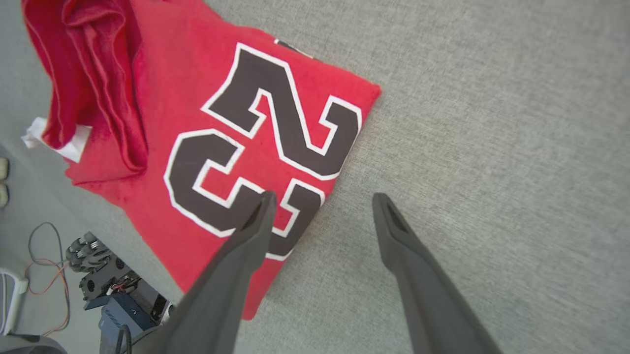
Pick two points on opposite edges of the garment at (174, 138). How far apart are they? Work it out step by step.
Actual span ≈ 15.8 cm
Endpoints: (53, 81), (319, 206)
Span in the image = √((319 − 53)² + (206 − 81)²) = 294 px
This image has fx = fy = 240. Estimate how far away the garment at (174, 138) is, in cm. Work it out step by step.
Depth = focal length × actual span / span in the image = 240 × 15.8 / 294 = 12.9 cm
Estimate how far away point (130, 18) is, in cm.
13.7
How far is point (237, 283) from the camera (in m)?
0.068
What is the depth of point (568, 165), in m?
0.106
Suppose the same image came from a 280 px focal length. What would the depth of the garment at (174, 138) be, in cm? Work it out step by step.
Depth = focal length × actual span / span in the image = 280 × 15.8 / 294 = 15.0 cm
